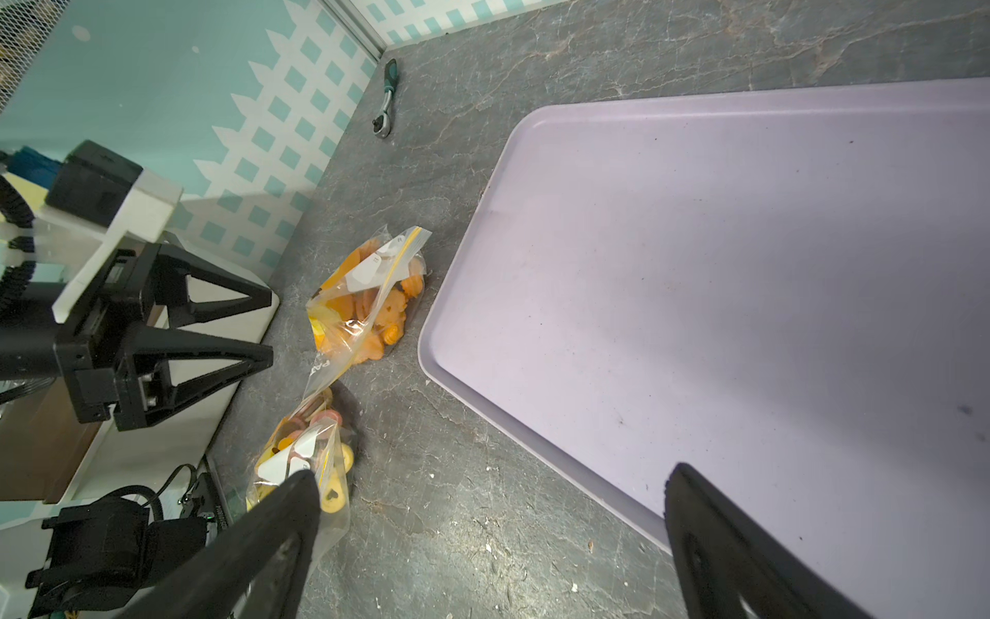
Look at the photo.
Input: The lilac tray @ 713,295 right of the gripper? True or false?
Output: True
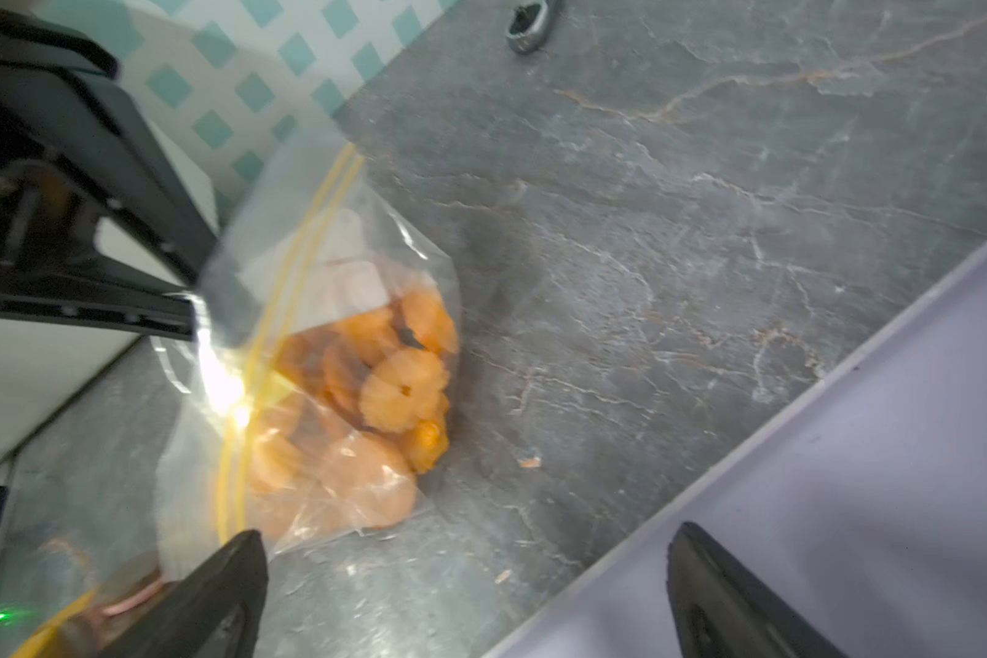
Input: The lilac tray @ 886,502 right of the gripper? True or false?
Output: True
